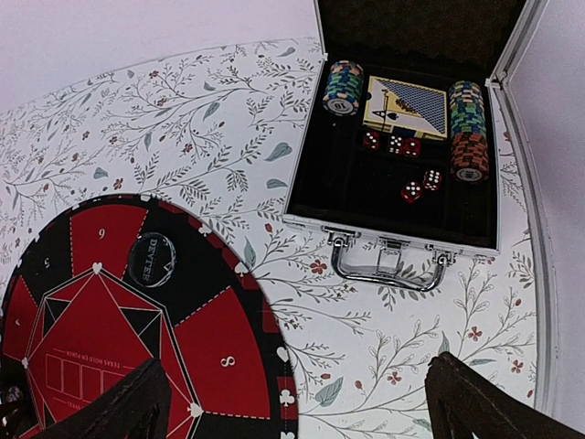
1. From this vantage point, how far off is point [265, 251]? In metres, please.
0.302 metres
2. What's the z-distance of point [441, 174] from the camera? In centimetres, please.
28.7 centimetres
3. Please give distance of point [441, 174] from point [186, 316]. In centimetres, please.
29.3 centimetres
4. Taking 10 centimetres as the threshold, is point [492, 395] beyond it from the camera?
no
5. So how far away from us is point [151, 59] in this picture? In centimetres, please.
44.0 centimetres
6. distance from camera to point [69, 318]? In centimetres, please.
30.7 centimetres
